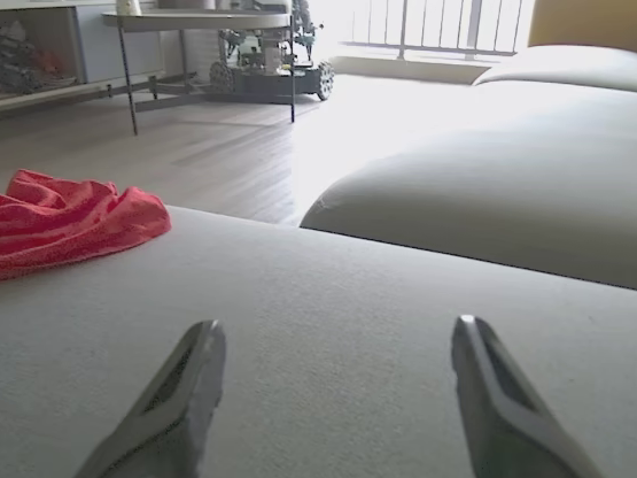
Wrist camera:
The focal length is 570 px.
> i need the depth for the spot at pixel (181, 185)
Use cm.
190
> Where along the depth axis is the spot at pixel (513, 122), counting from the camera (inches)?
42
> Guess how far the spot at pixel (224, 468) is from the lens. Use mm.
270
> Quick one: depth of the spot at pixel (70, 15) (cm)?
256
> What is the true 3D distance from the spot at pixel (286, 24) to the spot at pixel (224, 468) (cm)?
253
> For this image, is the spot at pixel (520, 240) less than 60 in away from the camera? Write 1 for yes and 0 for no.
1
